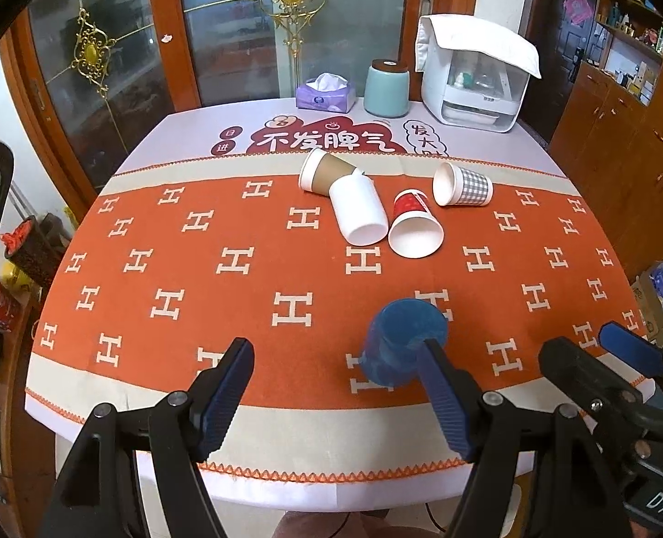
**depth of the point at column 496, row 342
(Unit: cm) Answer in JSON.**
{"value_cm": 30.9}

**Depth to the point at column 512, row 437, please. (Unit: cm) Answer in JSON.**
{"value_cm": 5.8}

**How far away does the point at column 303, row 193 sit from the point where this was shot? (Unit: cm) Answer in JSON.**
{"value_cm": 45.5}

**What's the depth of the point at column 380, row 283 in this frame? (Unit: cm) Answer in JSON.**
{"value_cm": 36.0}

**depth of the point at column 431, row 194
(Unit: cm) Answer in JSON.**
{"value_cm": 45.9}

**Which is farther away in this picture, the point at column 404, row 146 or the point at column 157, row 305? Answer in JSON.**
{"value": "point at column 404, row 146"}

